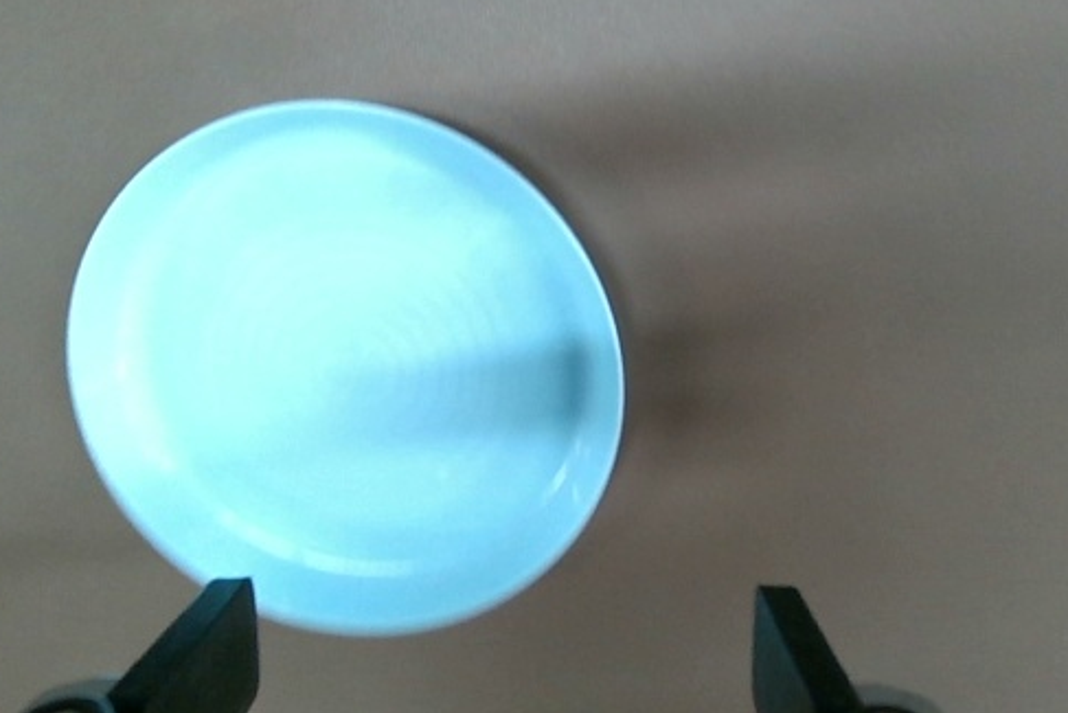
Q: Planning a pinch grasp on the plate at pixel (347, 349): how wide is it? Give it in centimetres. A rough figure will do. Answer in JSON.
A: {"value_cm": 19}
